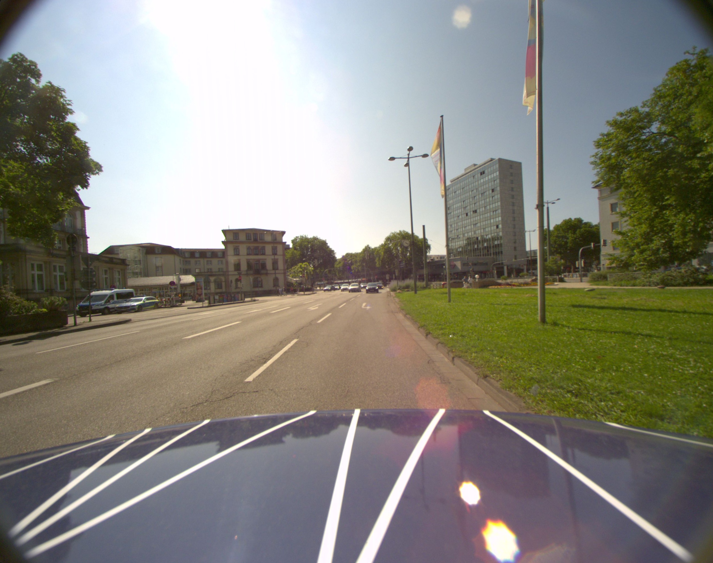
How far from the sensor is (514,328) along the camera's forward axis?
6.94 metres

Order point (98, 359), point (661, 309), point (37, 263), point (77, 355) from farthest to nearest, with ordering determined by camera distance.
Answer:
point (37, 263) > point (661, 309) > point (77, 355) > point (98, 359)

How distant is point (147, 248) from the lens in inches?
2990

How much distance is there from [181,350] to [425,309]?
9.54 metres

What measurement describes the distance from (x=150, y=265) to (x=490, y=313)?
95206 mm

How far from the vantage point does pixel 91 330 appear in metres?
11.3

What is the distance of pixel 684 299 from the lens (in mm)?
9841

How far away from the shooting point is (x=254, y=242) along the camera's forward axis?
61262mm

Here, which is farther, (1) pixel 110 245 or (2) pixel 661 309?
(1) pixel 110 245

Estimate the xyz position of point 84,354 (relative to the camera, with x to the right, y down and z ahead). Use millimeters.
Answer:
(-7610, 1955, 6973)

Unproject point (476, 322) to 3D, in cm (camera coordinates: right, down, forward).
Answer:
(382, 123, 809)

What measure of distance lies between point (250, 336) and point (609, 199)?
69.4m

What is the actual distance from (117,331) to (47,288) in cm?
2679

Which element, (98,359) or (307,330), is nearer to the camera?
(98,359)

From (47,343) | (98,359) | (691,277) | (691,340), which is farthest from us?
(691,277)

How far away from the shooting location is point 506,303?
12.0m

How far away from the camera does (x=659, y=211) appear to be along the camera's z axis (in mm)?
19461

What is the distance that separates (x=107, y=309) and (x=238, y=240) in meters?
38.5

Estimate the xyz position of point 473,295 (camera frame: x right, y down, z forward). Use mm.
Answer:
(7513, 703, 16248)

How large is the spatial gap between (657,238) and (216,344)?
36734 millimetres

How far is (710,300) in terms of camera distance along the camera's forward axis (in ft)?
31.2

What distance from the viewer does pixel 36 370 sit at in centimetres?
559

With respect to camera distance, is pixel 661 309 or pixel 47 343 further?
pixel 47 343
